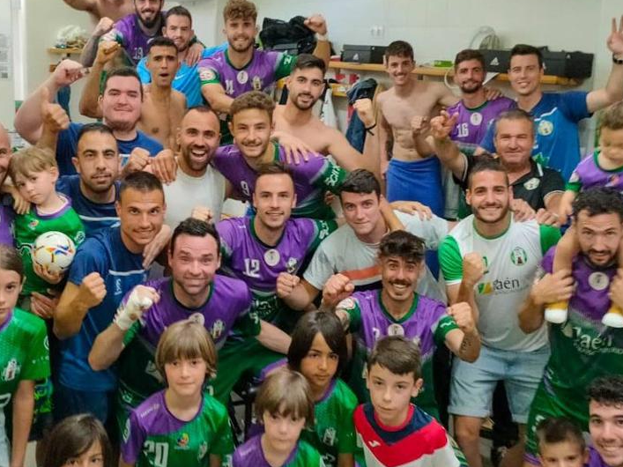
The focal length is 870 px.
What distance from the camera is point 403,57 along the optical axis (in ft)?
16.3

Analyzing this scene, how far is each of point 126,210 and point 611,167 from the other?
2.04 meters

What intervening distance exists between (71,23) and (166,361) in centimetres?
846

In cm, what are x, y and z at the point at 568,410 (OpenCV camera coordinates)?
(95, 65, 324)

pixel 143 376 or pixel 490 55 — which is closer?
pixel 143 376

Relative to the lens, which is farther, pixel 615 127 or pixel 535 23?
pixel 535 23

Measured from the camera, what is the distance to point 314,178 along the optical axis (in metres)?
3.82

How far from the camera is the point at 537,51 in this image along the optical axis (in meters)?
4.51

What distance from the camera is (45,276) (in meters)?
3.07

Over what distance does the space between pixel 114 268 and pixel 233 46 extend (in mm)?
1944

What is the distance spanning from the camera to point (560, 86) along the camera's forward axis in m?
4.89

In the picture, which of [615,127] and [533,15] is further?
[533,15]

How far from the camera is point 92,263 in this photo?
3.08 meters

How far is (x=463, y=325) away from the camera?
121 inches

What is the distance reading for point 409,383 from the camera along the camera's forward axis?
259cm

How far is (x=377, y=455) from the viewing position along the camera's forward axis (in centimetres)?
266

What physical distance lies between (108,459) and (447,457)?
1.05 m

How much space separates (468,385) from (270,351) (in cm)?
83

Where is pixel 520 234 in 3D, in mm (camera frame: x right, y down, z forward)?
(837, 7, 3537)

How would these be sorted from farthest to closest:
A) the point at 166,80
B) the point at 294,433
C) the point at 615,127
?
1. the point at 166,80
2. the point at 615,127
3. the point at 294,433

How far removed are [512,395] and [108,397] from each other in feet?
5.41

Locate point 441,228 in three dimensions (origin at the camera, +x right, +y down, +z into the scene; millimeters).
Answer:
(566, -20, 3820)

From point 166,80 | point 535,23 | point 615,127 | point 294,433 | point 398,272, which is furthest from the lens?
point 535,23
